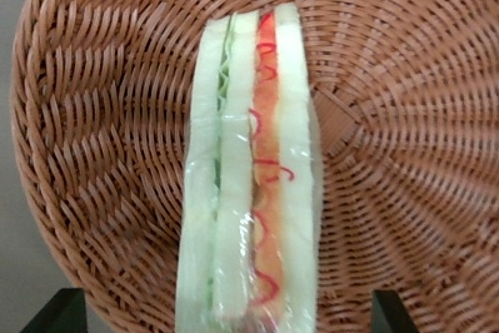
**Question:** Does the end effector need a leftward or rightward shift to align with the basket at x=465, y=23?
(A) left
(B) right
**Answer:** (B)

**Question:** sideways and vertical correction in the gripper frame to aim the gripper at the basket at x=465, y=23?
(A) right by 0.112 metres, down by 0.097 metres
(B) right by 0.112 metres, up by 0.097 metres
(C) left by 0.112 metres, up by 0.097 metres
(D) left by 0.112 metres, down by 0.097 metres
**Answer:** (B)

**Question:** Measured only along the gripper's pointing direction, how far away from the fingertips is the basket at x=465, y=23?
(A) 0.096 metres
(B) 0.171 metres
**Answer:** (A)

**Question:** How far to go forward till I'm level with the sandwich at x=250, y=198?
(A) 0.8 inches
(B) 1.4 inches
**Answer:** (A)

